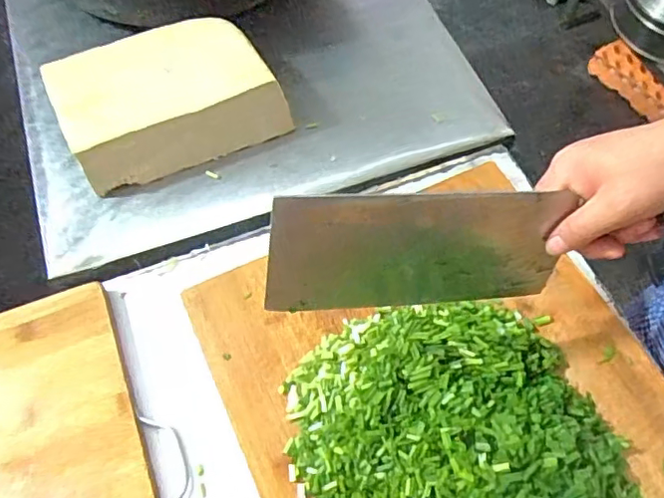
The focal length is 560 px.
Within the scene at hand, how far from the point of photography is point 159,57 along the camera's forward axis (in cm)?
58.4

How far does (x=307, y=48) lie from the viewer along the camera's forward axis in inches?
26.51

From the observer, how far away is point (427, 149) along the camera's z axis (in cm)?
63.0

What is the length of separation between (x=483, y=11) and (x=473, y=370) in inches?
73.62

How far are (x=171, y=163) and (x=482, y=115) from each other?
1.106 ft

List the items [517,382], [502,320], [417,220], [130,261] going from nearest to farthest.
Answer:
1. [417,220]
2. [517,382]
3. [502,320]
4. [130,261]

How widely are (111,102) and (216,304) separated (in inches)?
9.74

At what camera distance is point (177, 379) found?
0.480 metres

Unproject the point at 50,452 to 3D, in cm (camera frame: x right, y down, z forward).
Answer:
(-21.5, 15.6, 43.6)

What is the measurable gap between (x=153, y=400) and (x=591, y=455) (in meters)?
0.346

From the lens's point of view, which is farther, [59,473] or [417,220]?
[59,473]

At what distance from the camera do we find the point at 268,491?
1.373ft

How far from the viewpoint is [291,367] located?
46.6 centimetres

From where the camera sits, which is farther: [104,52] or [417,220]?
[104,52]

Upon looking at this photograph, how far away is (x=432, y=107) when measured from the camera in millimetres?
635

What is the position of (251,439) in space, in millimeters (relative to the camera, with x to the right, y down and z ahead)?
(-62, 149, 436)

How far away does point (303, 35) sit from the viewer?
0.676 m

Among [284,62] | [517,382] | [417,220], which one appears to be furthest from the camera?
[284,62]

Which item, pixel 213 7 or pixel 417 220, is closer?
pixel 417 220

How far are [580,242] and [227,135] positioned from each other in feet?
1.212

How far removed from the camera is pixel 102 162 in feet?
1.807

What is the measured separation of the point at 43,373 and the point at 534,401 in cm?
39.0

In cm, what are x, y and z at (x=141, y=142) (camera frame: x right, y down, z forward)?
(-18.1, -10.1, 55.2)
